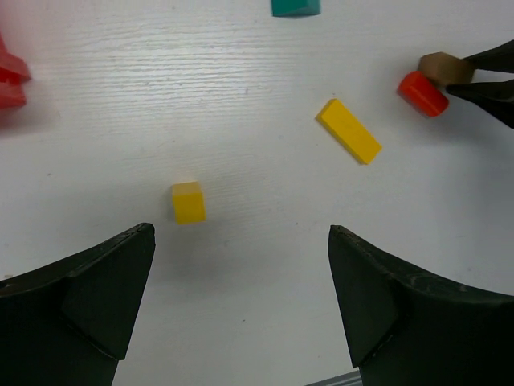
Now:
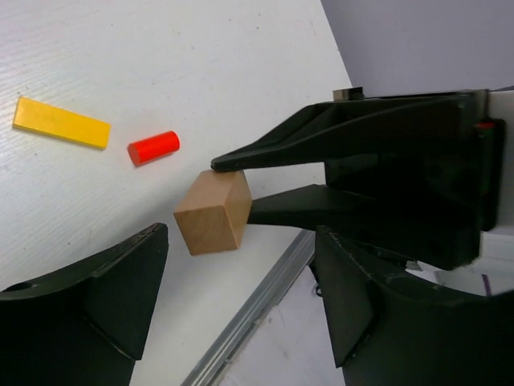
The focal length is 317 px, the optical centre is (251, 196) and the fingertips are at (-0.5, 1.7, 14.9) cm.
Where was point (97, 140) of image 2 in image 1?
[364, 155]
